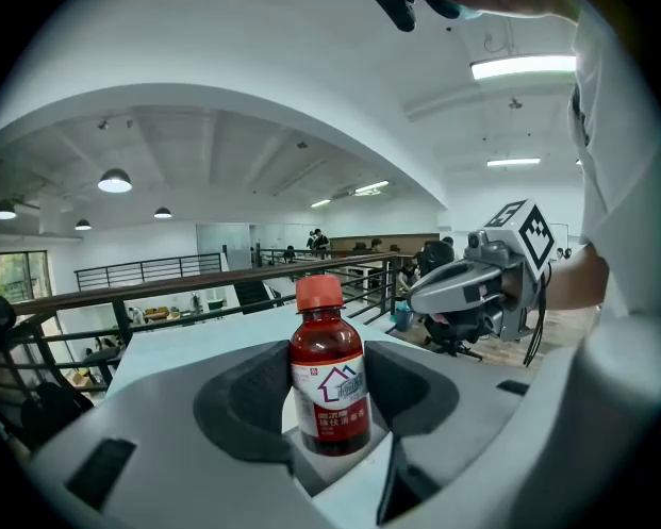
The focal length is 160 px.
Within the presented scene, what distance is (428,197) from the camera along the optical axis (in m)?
3.16

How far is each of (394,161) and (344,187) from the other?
3957mm

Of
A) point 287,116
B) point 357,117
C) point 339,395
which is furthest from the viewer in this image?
point 357,117

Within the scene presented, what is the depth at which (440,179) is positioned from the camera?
11.197ft

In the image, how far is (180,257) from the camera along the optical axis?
454.0 cm

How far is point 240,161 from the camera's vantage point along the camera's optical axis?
374.4 centimetres

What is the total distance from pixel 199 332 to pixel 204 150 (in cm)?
467.8

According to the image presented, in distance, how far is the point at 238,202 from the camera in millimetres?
5491

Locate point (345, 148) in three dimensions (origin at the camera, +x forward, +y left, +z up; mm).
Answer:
(1504, -162, 1247)

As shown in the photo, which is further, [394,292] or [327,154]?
[327,154]

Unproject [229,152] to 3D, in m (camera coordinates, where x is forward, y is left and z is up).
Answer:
(3.273, 2.626, 2.917)

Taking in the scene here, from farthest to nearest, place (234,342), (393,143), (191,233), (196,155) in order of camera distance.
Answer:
1. (191,233)
2. (196,155)
3. (393,143)
4. (234,342)

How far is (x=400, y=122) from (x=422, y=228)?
11.224 feet

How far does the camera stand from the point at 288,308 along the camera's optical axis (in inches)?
36.77

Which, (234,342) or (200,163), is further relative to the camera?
(200,163)

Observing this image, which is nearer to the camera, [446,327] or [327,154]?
[446,327]

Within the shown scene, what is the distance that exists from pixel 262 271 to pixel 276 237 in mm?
5310

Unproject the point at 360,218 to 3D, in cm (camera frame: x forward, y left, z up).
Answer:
(590.5, -112.9, 173.4)

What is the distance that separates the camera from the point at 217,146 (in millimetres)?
2899

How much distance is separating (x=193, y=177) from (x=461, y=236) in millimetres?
8629

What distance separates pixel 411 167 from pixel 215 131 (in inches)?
155.98

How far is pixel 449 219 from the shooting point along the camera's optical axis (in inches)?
159.27

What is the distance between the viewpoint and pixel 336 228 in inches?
256.39
